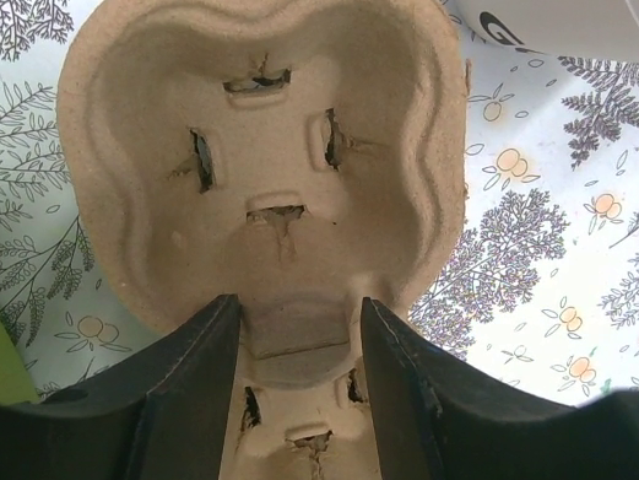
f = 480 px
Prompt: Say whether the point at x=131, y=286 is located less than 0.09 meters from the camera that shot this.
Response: No.

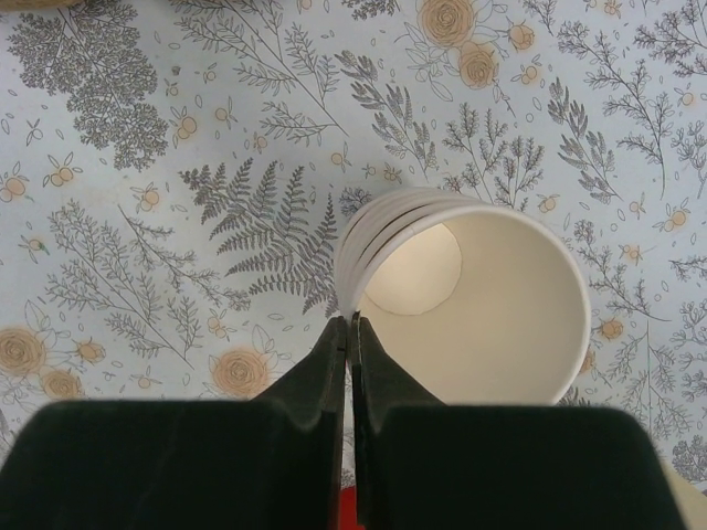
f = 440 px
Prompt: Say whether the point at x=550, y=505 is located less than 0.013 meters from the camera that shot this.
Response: No.

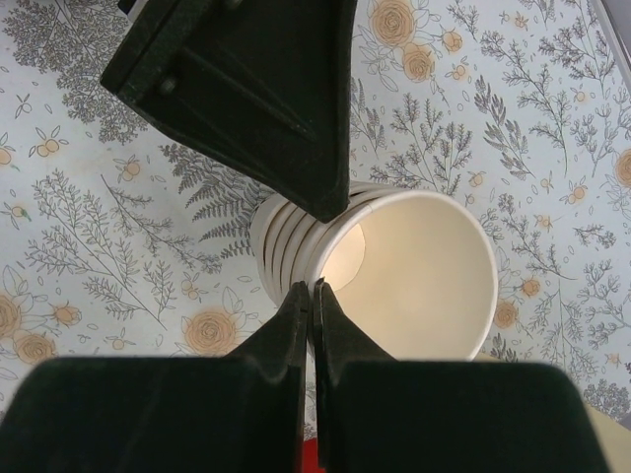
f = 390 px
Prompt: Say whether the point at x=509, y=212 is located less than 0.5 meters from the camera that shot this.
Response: Yes.

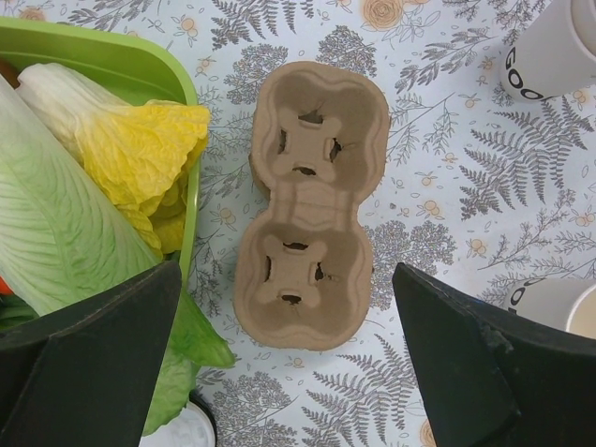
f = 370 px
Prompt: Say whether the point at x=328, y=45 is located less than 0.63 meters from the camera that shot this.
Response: Yes.

